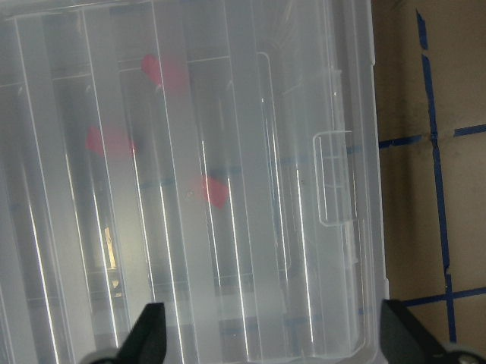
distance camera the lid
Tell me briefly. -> 14.4in or so.
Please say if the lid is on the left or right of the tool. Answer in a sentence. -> For the lid, it's left.
